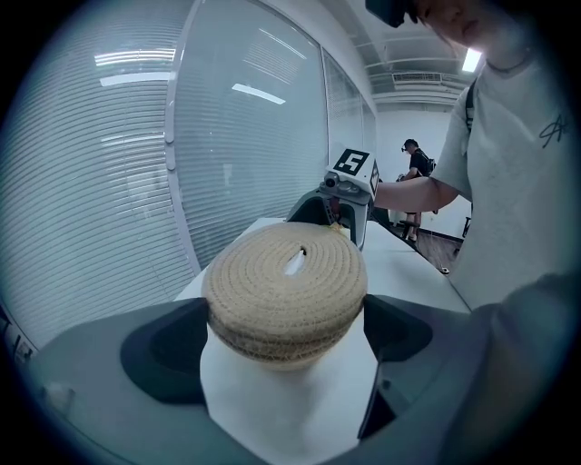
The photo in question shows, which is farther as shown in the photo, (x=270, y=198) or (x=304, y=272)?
(x=270, y=198)

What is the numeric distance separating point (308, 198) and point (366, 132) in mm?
2393

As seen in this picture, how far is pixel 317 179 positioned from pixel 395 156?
100.34 inches

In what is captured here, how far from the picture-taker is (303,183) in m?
0.923

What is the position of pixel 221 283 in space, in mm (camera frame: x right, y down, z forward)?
(-57, 43, 101)

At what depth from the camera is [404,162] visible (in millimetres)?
2129

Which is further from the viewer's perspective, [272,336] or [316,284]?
[316,284]

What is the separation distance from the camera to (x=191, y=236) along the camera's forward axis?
0.480m

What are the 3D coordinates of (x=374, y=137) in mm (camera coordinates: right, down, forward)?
(1634, -1848, 2125)

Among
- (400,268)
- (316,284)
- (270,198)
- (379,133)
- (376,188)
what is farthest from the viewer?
(379,133)

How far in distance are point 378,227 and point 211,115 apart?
84.7cm

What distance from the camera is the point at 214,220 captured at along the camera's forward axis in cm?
54.4

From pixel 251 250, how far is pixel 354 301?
0.318 feet

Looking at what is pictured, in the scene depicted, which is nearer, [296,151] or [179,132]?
[179,132]

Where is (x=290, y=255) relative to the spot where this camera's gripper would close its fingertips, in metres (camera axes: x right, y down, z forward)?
(-0.008, -0.032, 0.008)

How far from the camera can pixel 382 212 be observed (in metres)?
1.343

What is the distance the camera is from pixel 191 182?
1.422 ft

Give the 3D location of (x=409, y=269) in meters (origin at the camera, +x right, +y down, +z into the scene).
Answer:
(0.291, 0.093, 0.267)

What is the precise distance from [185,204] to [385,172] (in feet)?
10.862

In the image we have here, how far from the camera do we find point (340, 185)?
0.234 metres

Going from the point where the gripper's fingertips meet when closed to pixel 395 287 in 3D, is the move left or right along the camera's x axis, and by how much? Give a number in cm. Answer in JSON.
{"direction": "right", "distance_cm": 20.0}

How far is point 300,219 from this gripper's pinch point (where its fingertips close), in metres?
0.186

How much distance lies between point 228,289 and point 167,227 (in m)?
0.522

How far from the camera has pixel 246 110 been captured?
495mm

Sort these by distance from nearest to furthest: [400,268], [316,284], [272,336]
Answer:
[272,336] < [316,284] < [400,268]

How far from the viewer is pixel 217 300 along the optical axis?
90 mm

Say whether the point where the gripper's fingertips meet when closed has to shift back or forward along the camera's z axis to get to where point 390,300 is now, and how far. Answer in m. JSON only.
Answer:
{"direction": "back", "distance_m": 0.034}
